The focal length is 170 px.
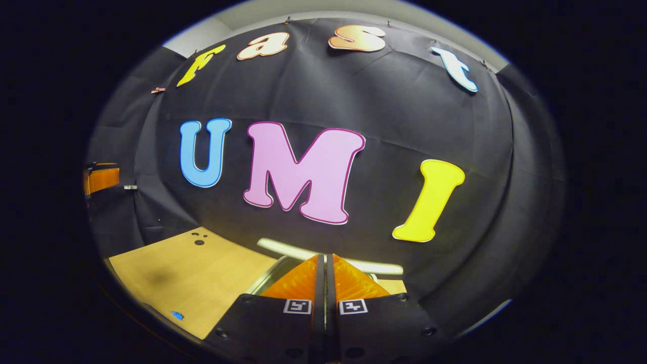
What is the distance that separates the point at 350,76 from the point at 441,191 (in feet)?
1.496

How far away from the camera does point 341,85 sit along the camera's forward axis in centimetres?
36.4

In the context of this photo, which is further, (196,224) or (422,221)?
(196,224)

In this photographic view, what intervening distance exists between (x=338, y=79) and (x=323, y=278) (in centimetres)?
49.6

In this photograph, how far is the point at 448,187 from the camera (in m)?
0.374

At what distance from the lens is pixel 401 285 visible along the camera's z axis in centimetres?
54.5

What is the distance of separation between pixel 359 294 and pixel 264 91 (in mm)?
567

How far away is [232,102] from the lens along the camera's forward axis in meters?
0.421

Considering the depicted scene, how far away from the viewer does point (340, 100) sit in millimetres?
379

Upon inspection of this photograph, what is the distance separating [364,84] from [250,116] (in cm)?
35.7

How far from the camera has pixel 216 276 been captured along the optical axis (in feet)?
1.406

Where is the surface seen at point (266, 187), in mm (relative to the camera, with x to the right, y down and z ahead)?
(-180, 1, 484)

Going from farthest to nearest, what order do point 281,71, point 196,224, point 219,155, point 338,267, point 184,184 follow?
point 196,224
point 184,184
point 219,155
point 281,71
point 338,267

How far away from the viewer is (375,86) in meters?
0.348

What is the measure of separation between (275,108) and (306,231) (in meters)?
0.448

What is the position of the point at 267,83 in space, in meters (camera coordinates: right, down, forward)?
(-0.180, -0.375, 0.390)

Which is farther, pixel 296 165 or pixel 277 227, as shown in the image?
pixel 277 227

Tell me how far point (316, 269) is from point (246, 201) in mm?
482

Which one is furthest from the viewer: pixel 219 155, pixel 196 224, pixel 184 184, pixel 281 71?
pixel 196 224

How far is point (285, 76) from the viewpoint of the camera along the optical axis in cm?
37.7

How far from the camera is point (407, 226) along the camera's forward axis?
435mm

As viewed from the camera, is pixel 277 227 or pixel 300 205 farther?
pixel 277 227

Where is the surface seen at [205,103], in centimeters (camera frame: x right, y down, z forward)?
(-46.5, -37.5, 41.9)
